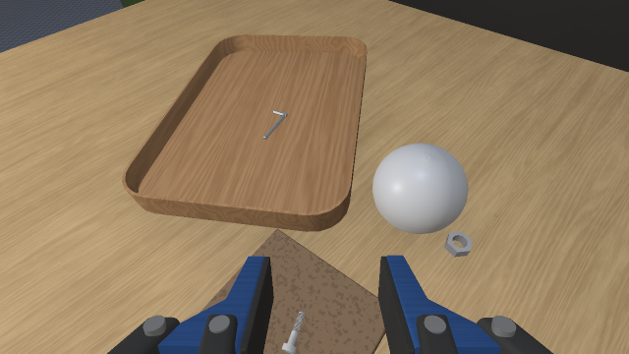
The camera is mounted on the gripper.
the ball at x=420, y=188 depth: 0.197 m
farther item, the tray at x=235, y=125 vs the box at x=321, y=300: The tray
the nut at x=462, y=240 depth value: 0.232 m
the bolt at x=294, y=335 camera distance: 0.165 m
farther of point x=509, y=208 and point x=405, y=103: Point x=405, y=103
